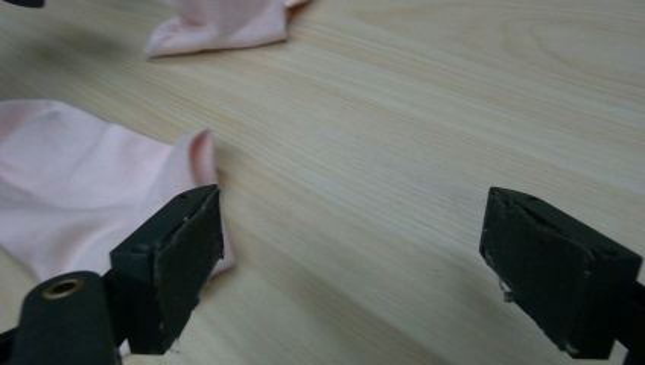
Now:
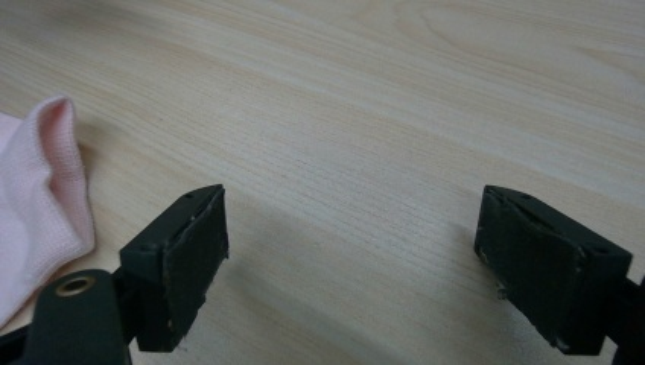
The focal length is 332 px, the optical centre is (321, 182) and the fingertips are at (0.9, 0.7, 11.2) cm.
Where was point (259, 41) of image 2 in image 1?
[364, 67]
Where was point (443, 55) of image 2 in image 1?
[558, 77]
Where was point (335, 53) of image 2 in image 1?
[440, 78]
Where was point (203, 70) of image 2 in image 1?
[313, 96]
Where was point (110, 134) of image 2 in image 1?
[235, 157]
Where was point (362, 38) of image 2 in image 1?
[468, 61]
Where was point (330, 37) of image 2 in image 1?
[435, 60]
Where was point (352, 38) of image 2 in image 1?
[457, 61]
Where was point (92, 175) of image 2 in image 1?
[224, 195]
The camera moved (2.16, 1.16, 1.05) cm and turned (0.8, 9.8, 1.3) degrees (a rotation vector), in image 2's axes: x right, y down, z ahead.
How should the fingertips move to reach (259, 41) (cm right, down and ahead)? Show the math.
In image 1: (364, 67)
Lens distortion: small
Corrected for the turn = (364, 67) rotated by (-0.8, -9.8, -1.3) degrees = (304, 73)
Disparity in x = 304 − 259 = 45 px
Pixels from centre = 304 − 321 = -17 px
Depth = (focal length × move right − pixels from centre × move ahead) / disparity = (332 × 2.16 − (-17) × 1.05) / 45 = (717.12 − (-17.85)) / 45 = 734.97 / 45 = 16.3 cm
Right of the camera = (x − centre x) × depth / focal length = (259 − 321) × 16.3 / 332 = -3.0 cm
Down from the camera = (y − centre y) × depth / focal length = (41 − 182) × 16.3 / 332 = -6.9 cm
Offset = (right, down, depth) − fingertips = (-3.0, -6.9, 16.3) − (0.9, 0.7, 11.2) = (-3.9, -7.6, 5.1) cm
Between the fingers? no
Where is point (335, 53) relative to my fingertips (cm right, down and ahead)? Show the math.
In image 1: (440, 78)
Lens distortion: small
Corrected for the turn = (440, 78) rotated by (-0.8, -9.8, -1.3) degrees = (377, 86)
Disparity in x = 377 − 335 = 42 px
Pixels from centre = 377 − 321 = 56 px
Depth = (focal length × move right − pixels from centre × move ahead) / disparity = (332 × 2.16 − 56 × 1.05) / 42 = (717.12 − 58.8) / 42 = 658.32 / 42 = 15.7 cm
Right of the camera = (x − centre x) × depth / focal length = (335 − 321) × 15.7 / 332 = 0.7 cm
Down from the camera = (y − centre y) × depth / focal length = (53 − 182) × 15.7 / 332 = -6.1 cm
Offset = (right, down, depth) − fingertips = (0.7, -6.1, 15.7) − (0.9, 0.7, 11.2) = (-0.2, -6.8, 4.5) cm
Between the fingers? no
